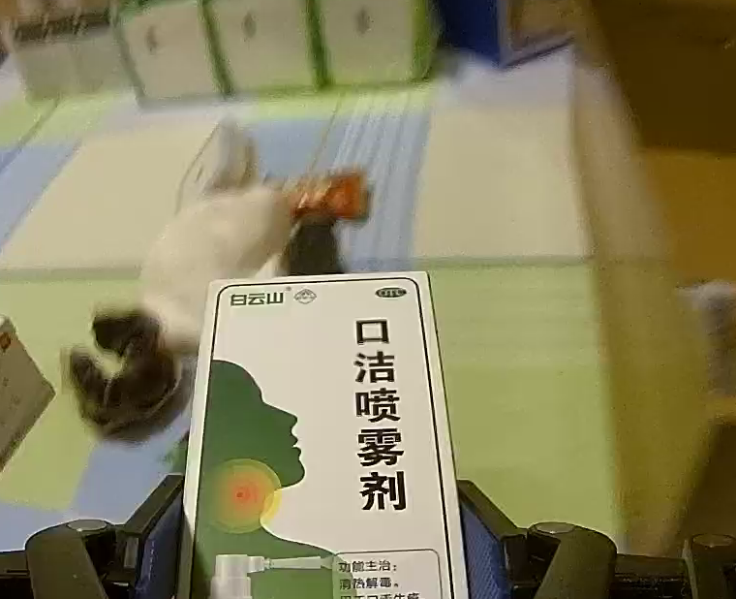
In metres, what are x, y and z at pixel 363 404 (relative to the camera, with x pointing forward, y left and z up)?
(0.141, 0.001, -0.020)

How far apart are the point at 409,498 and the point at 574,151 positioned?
0.371m

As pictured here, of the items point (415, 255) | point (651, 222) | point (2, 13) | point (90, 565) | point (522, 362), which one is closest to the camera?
point (90, 565)

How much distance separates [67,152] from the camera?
1.865 ft

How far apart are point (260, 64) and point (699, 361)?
48.5 centimetres

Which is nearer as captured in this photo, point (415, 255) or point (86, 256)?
point (415, 255)

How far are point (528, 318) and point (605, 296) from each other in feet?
0.159

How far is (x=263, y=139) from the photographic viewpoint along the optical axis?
1.769 feet

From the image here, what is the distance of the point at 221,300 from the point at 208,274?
225 mm

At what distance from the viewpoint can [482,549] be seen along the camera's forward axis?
11.4 cm

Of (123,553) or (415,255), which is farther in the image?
(415,255)

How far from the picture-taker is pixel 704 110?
440 millimetres

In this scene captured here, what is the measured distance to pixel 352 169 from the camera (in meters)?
0.466

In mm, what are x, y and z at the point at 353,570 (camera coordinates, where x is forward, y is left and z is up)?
(118, 2, -46)

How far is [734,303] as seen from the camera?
0.331 m

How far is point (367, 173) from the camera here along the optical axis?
1.608ft

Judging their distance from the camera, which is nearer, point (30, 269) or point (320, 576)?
point (320, 576)

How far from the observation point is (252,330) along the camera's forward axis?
0.505 feet

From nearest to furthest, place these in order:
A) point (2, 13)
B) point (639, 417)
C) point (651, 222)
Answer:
1. point (651, 222)
2. point (639, 417)
3. point (2, 13)

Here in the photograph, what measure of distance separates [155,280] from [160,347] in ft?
0.168

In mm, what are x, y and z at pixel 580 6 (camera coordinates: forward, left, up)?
(355, -115, 157)

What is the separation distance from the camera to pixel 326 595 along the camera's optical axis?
11.5 cm

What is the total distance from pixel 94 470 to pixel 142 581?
0.253 metres
